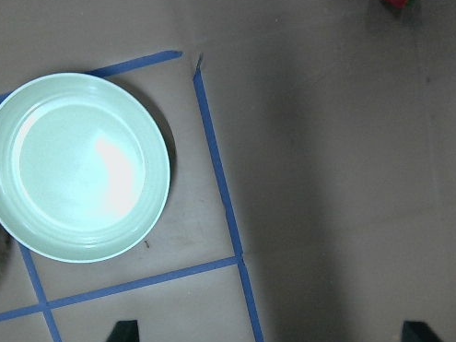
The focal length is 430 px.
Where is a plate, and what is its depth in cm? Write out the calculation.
Location: (74, 162)
Opposite edges: (75, 73), (75, 262)
Size in the image = 262 − 73 = 189 px
Physical size ≈ 20.1 cm
Depth = focal length × physical size ÷ size in the image = 430 × 20.1 ÷ 189 = 45.7 cm
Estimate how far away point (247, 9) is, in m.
0.442
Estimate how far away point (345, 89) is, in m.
0.462
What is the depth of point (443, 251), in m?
0.505
